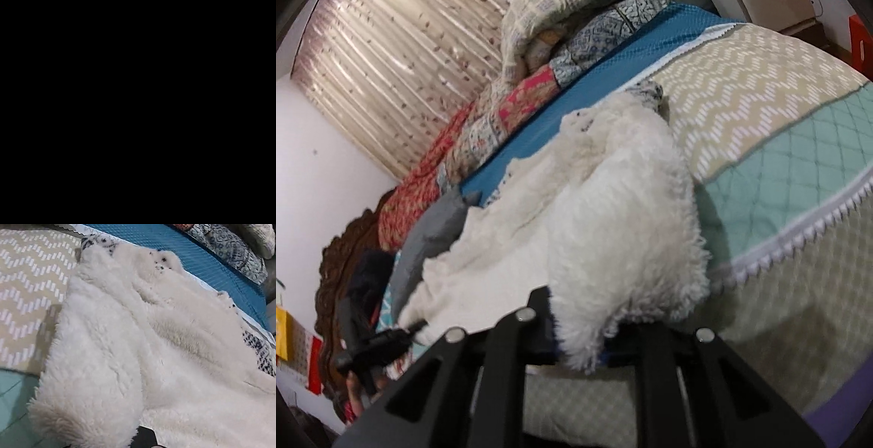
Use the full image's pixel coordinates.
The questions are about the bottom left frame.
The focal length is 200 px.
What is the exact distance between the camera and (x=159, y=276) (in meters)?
0.314

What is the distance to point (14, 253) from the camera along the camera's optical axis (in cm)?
24.9

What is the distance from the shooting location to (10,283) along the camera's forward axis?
22.1cm

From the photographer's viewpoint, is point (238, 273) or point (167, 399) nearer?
point (167, 399)

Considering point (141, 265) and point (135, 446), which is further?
point (141, 265)

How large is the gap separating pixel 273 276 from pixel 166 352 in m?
0.975

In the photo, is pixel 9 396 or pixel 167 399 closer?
pixel 9 396

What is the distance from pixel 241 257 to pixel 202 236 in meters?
0.215

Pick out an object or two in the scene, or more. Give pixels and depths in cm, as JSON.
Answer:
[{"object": "blue sheet", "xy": [145, 226], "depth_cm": 53.7}, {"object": "large white fleece garment", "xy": [161, 342], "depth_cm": 24.8}]

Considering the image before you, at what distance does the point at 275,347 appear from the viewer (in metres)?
0.658

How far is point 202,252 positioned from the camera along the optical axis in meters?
0.666

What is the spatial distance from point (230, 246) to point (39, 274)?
30.25 inches

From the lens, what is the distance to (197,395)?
0.231 m

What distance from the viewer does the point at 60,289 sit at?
0.858 ft

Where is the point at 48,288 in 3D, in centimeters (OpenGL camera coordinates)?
(-11.8, 6.7, -25.2)

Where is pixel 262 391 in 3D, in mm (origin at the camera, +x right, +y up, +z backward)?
(221, -87, -301)

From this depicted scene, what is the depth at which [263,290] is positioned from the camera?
924 mm

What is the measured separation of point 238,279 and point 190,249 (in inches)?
10.56
